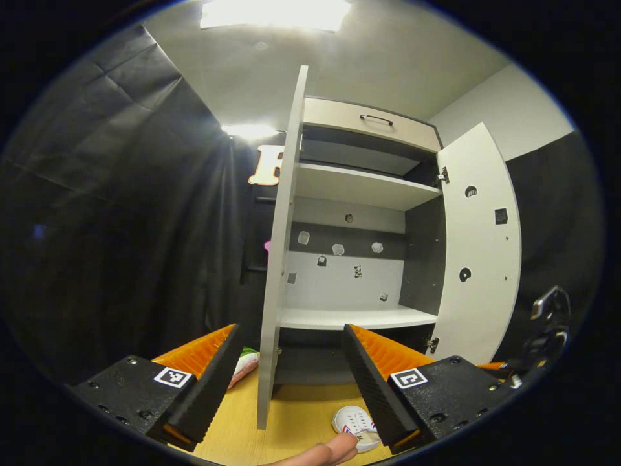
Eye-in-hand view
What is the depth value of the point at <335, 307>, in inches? 27 inches.
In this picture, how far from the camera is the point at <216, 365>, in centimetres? 8 centimetres.
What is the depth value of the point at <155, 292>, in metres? 0.65 metres.
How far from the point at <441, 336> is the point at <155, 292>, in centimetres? 104 centimetres.
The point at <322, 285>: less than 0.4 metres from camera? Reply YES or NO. NO.
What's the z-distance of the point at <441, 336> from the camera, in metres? 0.42 metres.
